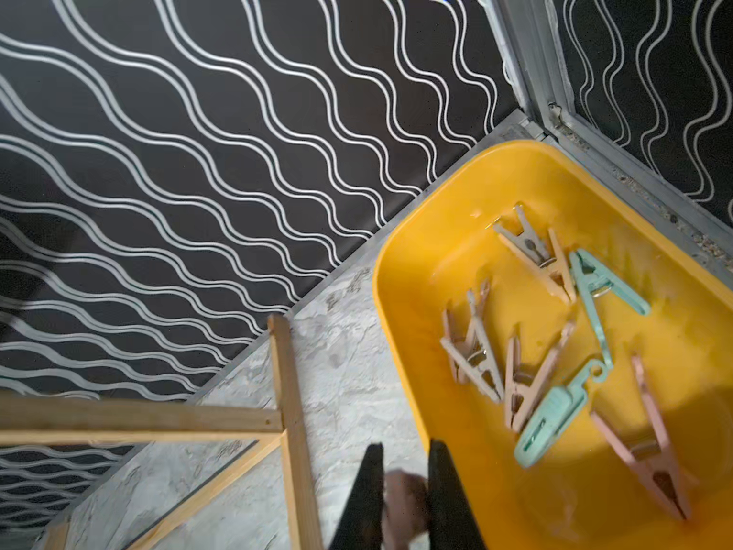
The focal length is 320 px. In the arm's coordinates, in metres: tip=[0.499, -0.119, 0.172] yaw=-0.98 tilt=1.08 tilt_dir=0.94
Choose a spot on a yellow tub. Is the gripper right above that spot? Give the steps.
Yellow tub: pixel (402, 248)
Where the gripper would land: (539, 471)
Offset right in the picture ≈ -0.073 m
Offset up in the picture ≈ 0.155 m
Picture right, in the arm's axes = (cos(yaw), sin(yaw)) = (cos(-0.98), sin(-0.98)) = (0.557, -0.830)
Picture up, in the arm's axes = (-sin(yaw), cos(yaw)) = (0.830, 0.557)
Move = offset right · picture right + offset up · picture up = -0.073 · (0.557, -0.830) + 0.155 · (0.830, 0.557) = (0.088, 0.147) m
Target = tip + move = (0.499, -0.119) + (0.088, 0.147) = (0.587, 0.028) m
Length of the move = √(0.088² + 0.147²) = 0.171 m
Lined up (within 0.02 m)? 0.171 ≥ 0.02, so no
